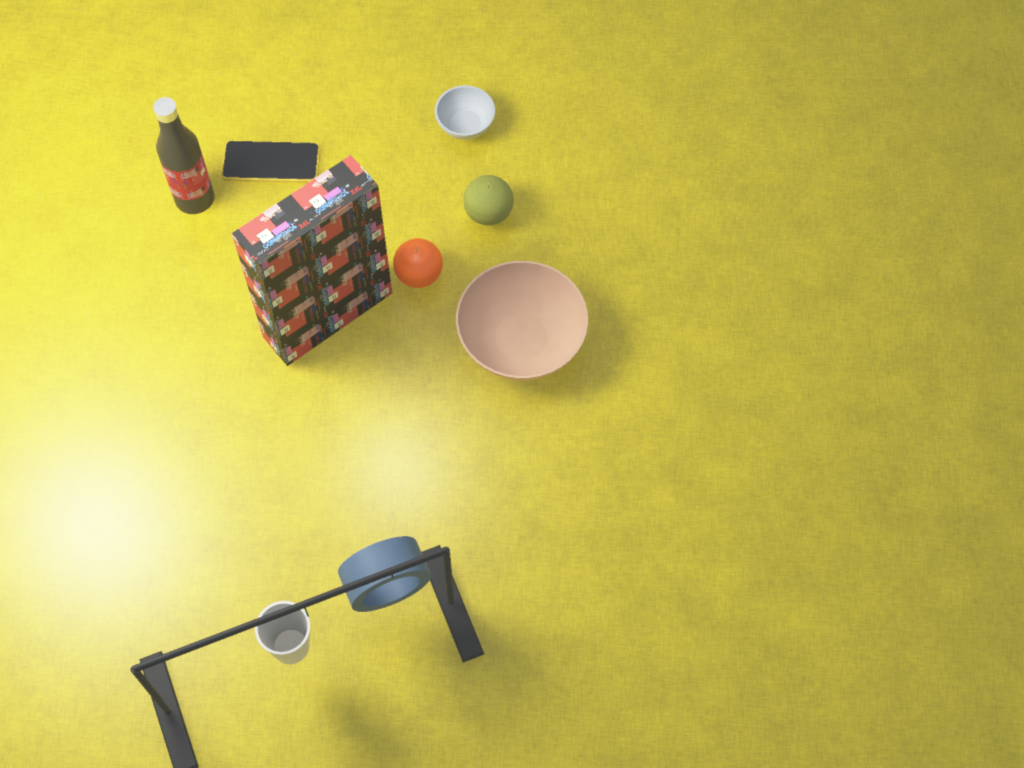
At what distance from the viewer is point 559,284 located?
2.246 metres

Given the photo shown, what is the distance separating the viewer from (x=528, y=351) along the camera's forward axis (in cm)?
224.3

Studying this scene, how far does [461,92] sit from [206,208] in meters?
0.423

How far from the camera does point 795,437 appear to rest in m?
2.193

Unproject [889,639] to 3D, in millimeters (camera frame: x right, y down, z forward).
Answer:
(495, 335, 2071)

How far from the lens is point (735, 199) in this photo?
7.735ft

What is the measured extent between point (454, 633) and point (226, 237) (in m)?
0.694

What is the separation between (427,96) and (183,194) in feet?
1.347

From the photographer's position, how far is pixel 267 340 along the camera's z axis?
2.239 metres

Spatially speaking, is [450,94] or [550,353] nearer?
[550,353]

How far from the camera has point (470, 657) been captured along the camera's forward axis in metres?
2.046

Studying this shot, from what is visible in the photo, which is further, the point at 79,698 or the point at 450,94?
the point at 450,94

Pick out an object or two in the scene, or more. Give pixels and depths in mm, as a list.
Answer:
- cup (285, 634): 1974 mm

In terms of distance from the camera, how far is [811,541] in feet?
6.983

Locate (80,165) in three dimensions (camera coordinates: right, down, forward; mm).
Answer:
(-649, -329, 2376)

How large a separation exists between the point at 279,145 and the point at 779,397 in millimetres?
836

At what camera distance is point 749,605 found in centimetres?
209.0

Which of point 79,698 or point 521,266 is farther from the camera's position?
point 521,266
